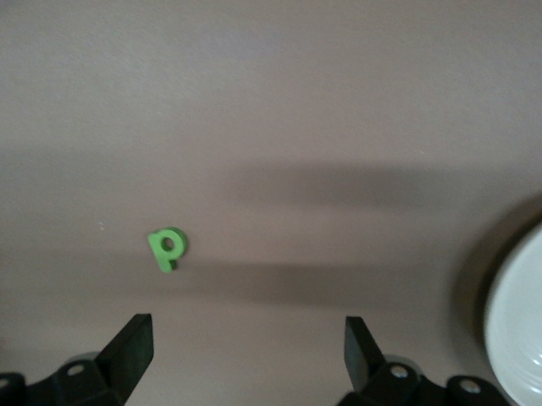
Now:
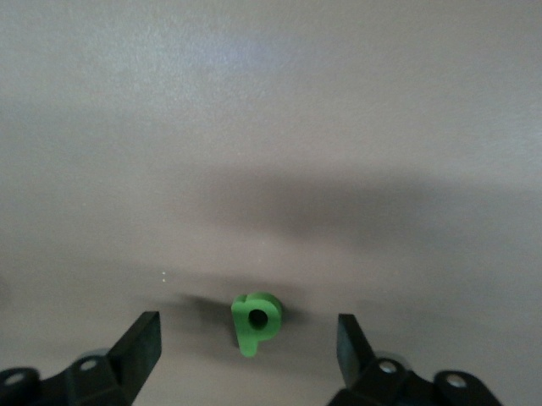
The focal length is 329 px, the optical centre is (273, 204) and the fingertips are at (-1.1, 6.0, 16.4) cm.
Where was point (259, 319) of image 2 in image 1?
[170, 245]
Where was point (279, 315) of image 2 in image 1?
[182, 240]
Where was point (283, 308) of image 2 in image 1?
[185, 235]
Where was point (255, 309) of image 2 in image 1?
[164, 237]
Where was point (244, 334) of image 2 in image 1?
[160, 256]
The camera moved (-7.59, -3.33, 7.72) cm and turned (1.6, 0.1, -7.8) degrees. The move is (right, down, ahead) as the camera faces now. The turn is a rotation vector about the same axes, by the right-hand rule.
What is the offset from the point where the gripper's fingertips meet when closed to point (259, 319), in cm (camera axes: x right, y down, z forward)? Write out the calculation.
Same point in image 1: (170, 245)
Lens distortion: small
Without the rotation = (170, 245) rotated by (-1.6, -0.1, 7.8) degrees = (164, 240)
Parallax in x = 164 - 259 = -95 px
Pixels from centre = 164 - 273 = -109 px
Depth = (focal length * move right - pixels from centre * move ahead) / parallax = (329 * (-7.59) - (-109) * 7.72) / (-95) = (-2497.11 - (-841.48)) / (-95) = -1655.63 / (-95) = 17.4 cm
Right of the camera = (x - centre x) * depth / focal length = (259 - 273) * 17.4 / 329 = -0.7 cm
Down from the camera = (y - centre y) * depth / focal length = (319 - 204) * 17.4 / 329 = 6.1 cm
From the fingertips = (right, down, depth) - fingertips = (-0.7, 6.1, 17.4) - (-1.1, 6.0, 16.4) = (0.4, 0.1, 1.0) cm
Would closing now pinch that exact spot? maybe
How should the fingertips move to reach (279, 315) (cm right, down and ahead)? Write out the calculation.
Same point in image 1: (182, 240)
Lens distortion: small
Without the rotation = (182, 240) rotated by (-1.6, -0.1, 7.8) degrees = (176, 237)
Parallax in x = 176 - 279 = -103 px
Pixels from centre = 176 - 273 = -97 px
Depth = (focal length * move right - pixels from centre * move ahead) / parallax = (329 * (-7.59) - (-97) * 7.72) / (-103) = (-2497.11 - (-748.84)) / (-103) = -1748.27 / (-103) = 17.0 cm
Right of the camera = (x - centre x) * depth / focal length = (279 - 273) * 17.0 / 329 = 0.3 cm
Down from the camera = (y - centre y) * depth / focal length = (315 - 204) * 17.0 / 329 = 5.7 cm
From the fingertips = (right, down, depth) - fingertips = (0.3, 5.7, 17.0) - (-1.1, 6.0, 16.4) = (1.4, -0.3, 0.6) cm
Would closing now pinch that exact spot? maybe
